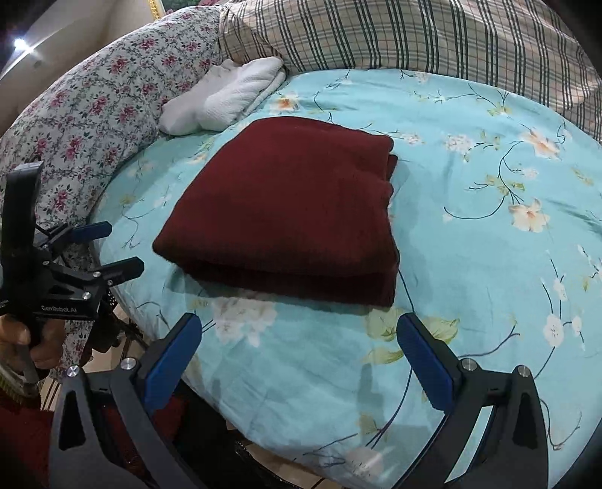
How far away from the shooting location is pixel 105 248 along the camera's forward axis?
0.325 meters

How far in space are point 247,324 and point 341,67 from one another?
0.665m

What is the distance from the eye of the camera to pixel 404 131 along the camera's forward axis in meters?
0.325

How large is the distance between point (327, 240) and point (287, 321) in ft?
0.244

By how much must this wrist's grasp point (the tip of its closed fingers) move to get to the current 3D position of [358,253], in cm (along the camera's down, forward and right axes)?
(-3.3, 1.8, 3.8)

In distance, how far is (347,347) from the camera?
0.158m

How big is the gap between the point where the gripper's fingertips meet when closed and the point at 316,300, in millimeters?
56

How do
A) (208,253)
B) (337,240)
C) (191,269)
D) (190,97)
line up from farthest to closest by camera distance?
(190,97) → (191,269) → (208,253) → (337,240)

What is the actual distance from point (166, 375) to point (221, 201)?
15.2cm

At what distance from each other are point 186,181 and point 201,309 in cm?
27.2

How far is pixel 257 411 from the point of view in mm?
146

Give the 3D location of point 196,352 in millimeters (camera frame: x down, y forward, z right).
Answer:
(97, 183, -94)

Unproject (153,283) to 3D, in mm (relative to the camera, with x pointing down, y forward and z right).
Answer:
(45, 246, -182)

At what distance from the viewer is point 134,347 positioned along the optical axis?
35.68 inches

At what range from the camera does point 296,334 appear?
172mm

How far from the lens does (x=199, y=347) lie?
185 millimetres

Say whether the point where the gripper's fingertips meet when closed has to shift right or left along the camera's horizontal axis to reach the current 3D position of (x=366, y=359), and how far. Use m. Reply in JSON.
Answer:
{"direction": "right", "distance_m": 0.048}

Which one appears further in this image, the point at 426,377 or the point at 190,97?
the point at 190,97

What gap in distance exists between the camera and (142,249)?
29.3 cm

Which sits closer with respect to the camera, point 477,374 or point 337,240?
point 477,374

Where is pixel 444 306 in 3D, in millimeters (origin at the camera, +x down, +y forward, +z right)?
(47, 154, 117)

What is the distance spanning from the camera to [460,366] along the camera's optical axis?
61mm

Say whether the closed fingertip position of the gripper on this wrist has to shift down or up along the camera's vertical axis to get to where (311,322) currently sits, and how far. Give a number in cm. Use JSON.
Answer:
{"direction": "down", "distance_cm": 2.2}

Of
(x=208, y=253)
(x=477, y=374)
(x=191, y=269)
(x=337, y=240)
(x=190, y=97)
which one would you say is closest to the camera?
(x=477, y=374)

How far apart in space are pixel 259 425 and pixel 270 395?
3.0 centimetres

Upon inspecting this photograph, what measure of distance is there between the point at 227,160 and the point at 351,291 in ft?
0.616

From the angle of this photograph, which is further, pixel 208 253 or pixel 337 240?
pixel 208 253
